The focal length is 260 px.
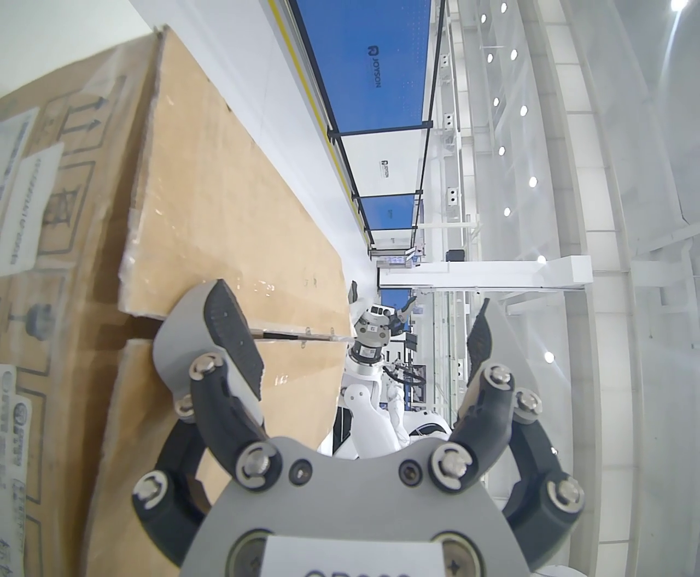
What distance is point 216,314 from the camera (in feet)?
0.299

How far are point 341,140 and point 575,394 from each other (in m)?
5.620

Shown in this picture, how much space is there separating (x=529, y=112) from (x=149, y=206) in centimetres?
707.5

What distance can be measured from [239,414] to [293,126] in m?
2.392

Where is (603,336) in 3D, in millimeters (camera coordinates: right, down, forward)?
(3957, 768, 3969)

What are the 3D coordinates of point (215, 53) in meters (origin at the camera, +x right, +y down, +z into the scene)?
(-0.650, -1.082, 1.126)

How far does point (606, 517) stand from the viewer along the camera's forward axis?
357.6 cm

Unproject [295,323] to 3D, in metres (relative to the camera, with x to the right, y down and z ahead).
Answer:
(-0.047, 0.027, 0.203)

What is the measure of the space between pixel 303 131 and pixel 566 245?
487.5cm

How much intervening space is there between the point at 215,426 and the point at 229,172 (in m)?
0.120

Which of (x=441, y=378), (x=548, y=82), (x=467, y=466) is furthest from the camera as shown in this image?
(x=441, y=378)

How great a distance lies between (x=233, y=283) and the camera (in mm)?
129

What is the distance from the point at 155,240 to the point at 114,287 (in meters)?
0.020

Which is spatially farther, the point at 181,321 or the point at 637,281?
the point at 637,281

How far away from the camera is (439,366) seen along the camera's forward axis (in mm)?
6888

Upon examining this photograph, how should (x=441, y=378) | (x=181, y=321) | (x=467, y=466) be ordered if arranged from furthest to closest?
(x=441, y=378) > (x=181, y=321) > (x=467, y=466)

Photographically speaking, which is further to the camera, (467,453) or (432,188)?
(432,188)

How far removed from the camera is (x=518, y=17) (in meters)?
4.844

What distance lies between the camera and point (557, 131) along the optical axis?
4569 millimetres

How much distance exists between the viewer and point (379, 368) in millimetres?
520

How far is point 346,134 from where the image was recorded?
2.934 metres

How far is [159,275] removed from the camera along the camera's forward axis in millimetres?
87

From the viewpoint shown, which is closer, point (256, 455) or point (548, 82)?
point (256, 455)
